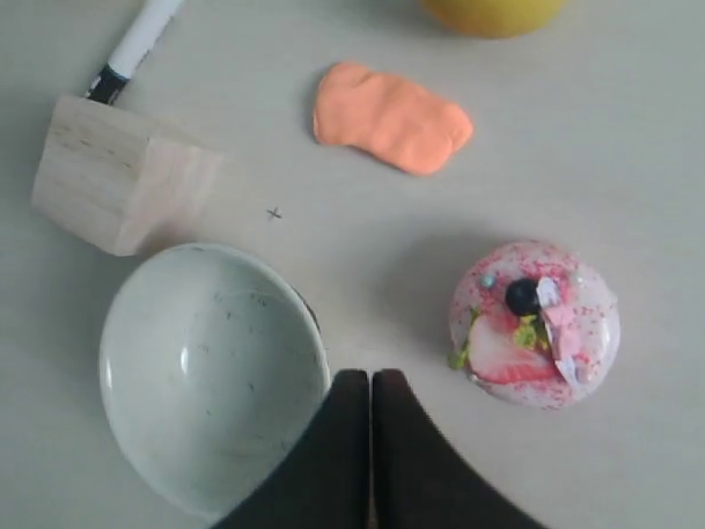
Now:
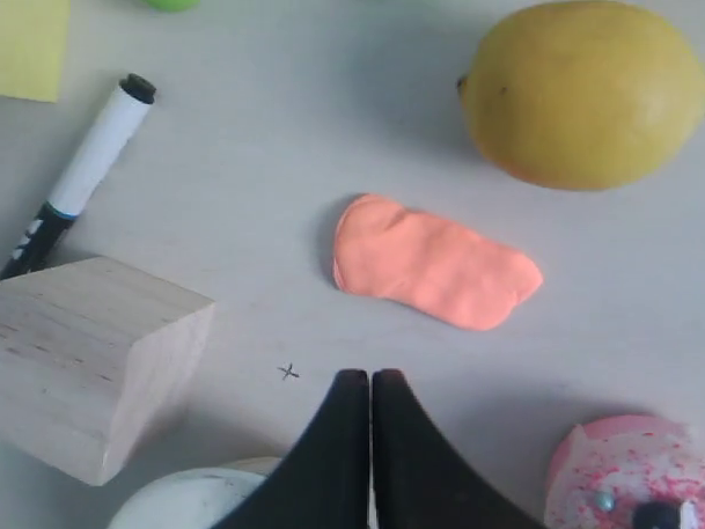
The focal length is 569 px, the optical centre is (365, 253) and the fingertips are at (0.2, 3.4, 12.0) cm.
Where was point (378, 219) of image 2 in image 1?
[349, 79]
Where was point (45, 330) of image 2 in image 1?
[89, 128]
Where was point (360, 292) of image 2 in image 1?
[331, 140]
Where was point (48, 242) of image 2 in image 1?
[103, 98]
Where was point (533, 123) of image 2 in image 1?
out of view
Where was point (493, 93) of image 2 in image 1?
out of view
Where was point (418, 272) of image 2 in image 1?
[376, 122]
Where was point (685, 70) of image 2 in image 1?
out of view
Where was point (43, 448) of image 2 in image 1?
[79, 224]
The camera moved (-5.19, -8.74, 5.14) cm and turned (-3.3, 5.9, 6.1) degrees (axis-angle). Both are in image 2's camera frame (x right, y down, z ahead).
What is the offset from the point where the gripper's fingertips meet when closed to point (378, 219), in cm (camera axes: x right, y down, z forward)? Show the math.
Match in image 1: (349, 79)
Lens distortion: small
Without the rotation = (349, 79) rotated by (3.3, -5.9, -6.1) degrees = (268, 47)
Parallax in y = 47 − 219 = -172 px
Pixels from centre = 47 − 253 = -206 px
Depth = (focal length × move down − pixels from centre × move ahead) ÷ parallax = (569 × (-8.74) − (-206) × 5.14) ÷ (-172) = (-4973.06 − (-1058.84)) ÷ (-172) = -3914.22 ÷ (-172) = 22.8 cm
Right of the camera = (x − centre x) × depth ÷ focal length = (378 − 365) × 22.8 ÷ 569 = 0.5 cm
Down from the camera = (y − centre y) × depth ÷ focal length = (219 − 253) × 22.8 ÷ 569 = -1.4 cm
From the fingertips = (right, down, depth) − fingertips = (0.5, -1.4, 22.8) − (0.2, 3.4, 12.0) = (0.3, -4.8, 10.8) cm
Would the fingertips close on that exact spot? no
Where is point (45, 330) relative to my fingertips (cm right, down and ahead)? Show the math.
Match in image 1: (89, 128)
Lens distortion: small
Without the rotation = (89, 128) rotated by (3.3, -5.9, -6.1) degrees = (-7, 120)
Parallax in y = 120 − 330 = -210 px
Pixels from centre = 120 − 253 = -133 px
Depth = (focal length × move down − pixels from centre × move ahead) ÷ parallax = (569 × (-8.74) − (-133) × 5.14) ÷ (-210) = (-4973.06 − (-683.62)) ÷ (-210) = -4289.44 ÷ (-210) = 20.4 cm
Right of the camera ≈ -11.3 cm
Down from the camera ≈ 2.7 cm
From the fingertips = (right, down, depth) − fingertips = (-11.3, 2.7, 20.4) − (0.2, 3.4, 12.0) = (-11.5, -0.7, 8.4) cm
Would the fingertips close on that exact spot? no
